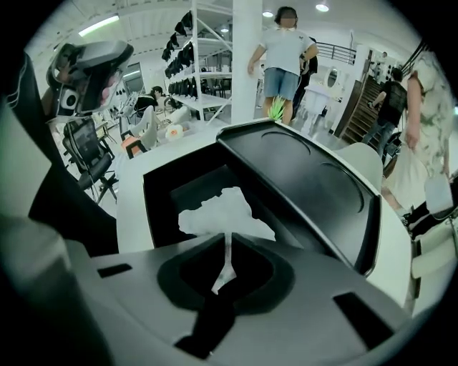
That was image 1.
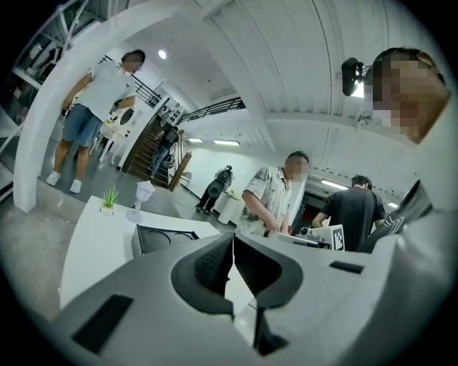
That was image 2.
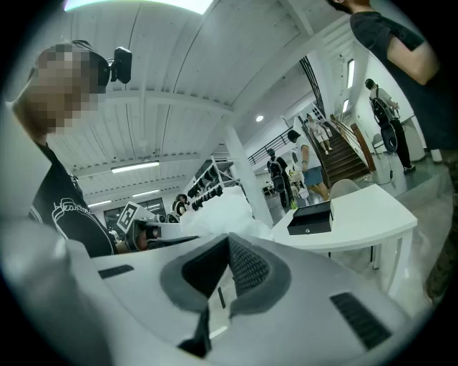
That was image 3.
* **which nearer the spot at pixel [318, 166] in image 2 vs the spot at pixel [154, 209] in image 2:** spot at pixel [154, 209] in image 2
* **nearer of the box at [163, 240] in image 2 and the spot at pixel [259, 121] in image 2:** box at [163, 240] in image 2
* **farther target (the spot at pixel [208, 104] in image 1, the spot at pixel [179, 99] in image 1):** spot at pixel [179, 99] in image 1
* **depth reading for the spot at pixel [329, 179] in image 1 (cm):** 11.0
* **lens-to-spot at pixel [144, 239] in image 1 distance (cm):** 12.7
